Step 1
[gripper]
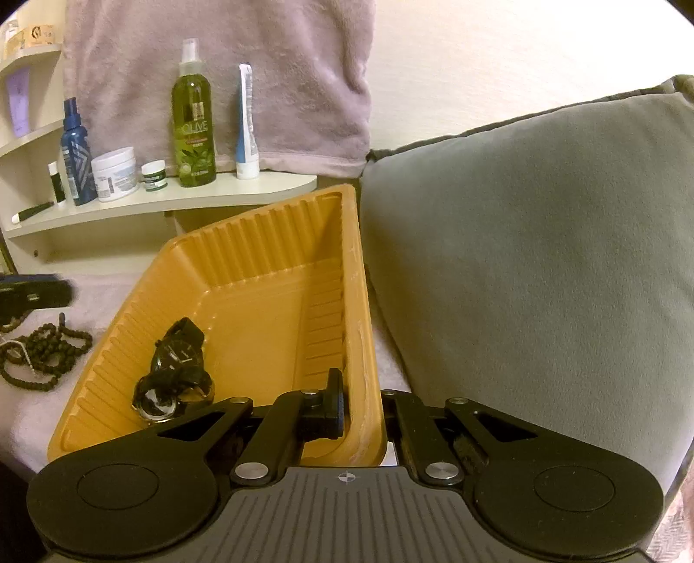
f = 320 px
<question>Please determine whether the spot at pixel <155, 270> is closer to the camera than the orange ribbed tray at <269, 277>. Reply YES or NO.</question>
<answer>YES</answer>
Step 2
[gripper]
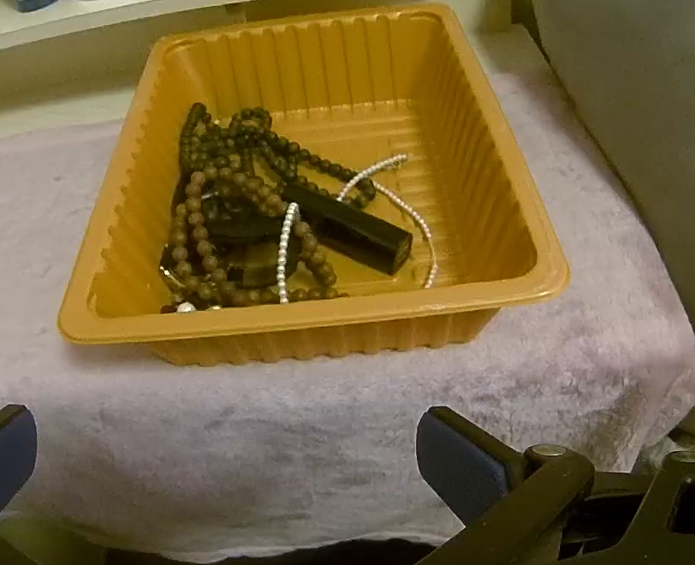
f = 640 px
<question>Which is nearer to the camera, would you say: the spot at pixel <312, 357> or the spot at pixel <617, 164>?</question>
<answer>the spot at pixel <312, 357></answer>
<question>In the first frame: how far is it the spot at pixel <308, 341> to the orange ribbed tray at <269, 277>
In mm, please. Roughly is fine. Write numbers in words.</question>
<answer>ninety-six millimetres</answer>
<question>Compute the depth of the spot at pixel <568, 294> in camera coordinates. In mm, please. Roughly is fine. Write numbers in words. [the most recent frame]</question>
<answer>three hundred twenty millimetres</answer>
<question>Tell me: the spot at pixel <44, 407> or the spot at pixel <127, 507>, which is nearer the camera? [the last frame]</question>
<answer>the spot at pixel <44, 407></answer>
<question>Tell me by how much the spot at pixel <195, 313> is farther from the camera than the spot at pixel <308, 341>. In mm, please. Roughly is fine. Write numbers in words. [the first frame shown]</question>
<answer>fifty-three millimetres</answer>
